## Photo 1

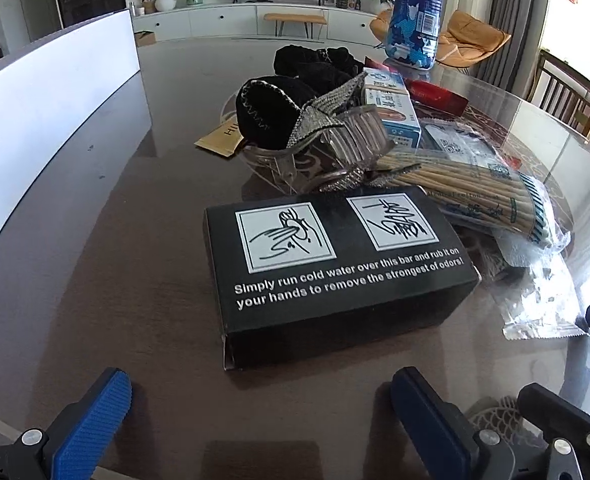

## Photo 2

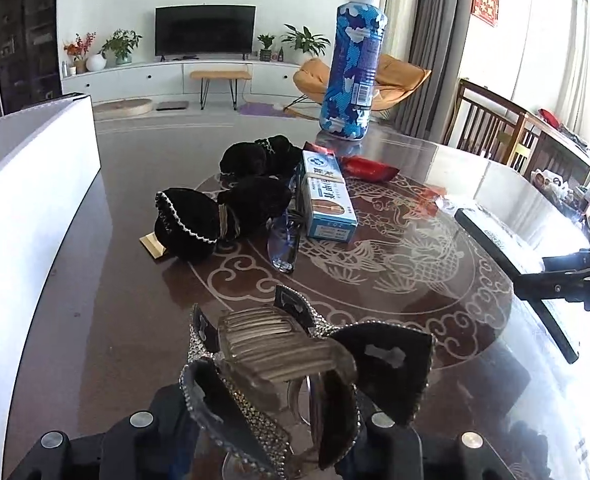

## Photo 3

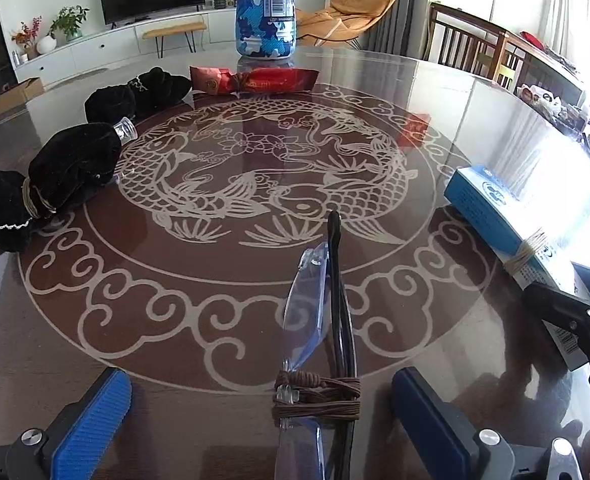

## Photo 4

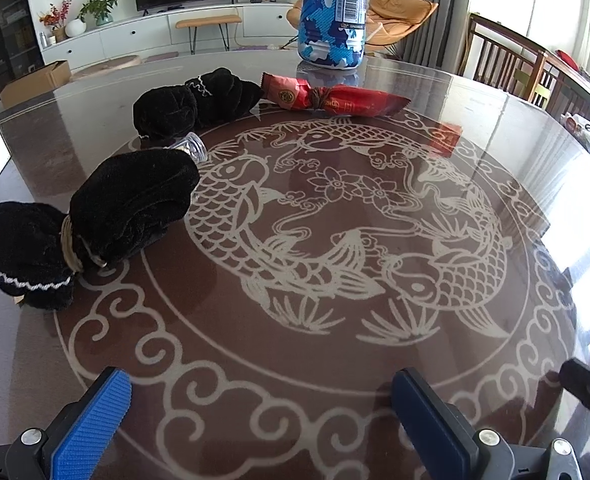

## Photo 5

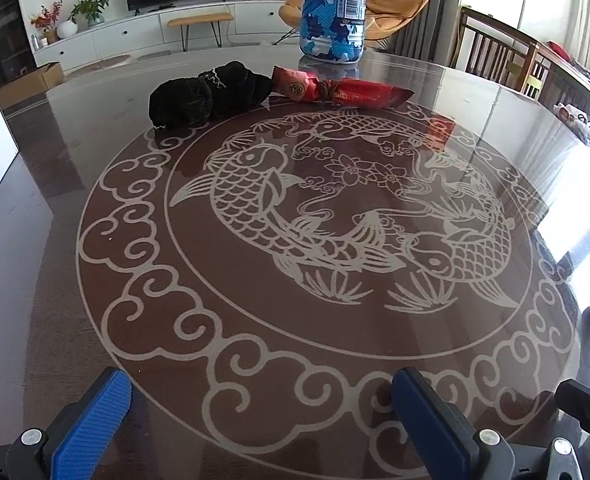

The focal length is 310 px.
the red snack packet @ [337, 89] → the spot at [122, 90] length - 9.7 in
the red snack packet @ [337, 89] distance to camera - 10.0 in
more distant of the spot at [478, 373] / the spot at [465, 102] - The spot at [465, 102]
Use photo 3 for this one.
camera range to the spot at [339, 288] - 5.3 in
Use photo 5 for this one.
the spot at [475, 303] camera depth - 5.6 in
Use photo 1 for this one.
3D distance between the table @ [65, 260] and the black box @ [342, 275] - 5.7 in
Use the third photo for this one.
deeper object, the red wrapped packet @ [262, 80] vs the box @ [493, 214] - The red wrapped packet
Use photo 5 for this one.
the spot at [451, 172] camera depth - 8.7 in
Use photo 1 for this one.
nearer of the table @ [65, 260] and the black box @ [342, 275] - The black box
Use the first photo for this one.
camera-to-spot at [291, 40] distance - 18.9 in
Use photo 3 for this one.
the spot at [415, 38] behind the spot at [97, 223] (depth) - 72.9 in
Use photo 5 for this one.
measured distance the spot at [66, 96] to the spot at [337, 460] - 19.3 in
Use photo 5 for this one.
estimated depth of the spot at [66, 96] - 12.3 in
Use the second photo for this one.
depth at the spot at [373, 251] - 10.9 in
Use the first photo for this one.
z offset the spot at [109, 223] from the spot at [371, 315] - 2.0 in
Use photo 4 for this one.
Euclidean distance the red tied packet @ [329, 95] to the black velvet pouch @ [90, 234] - 8.6 in
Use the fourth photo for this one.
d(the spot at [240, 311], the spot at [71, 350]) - 3.2 in
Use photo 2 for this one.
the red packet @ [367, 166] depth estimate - 14.9 in
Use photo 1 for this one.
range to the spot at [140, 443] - 3.3 in
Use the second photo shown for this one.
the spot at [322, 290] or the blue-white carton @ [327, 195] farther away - The blue-white carton @ [327, 195]
